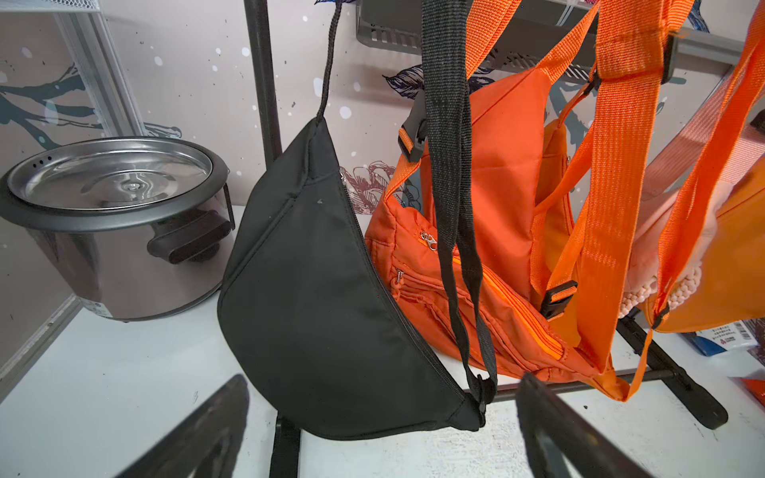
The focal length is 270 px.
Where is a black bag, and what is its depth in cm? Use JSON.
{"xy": [330, 351], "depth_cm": 24.4}
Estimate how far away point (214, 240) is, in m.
0.326
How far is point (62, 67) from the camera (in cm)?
39.7
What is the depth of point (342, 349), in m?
0.244
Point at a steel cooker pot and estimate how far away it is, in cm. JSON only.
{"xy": [120, 206], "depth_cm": 26.8}
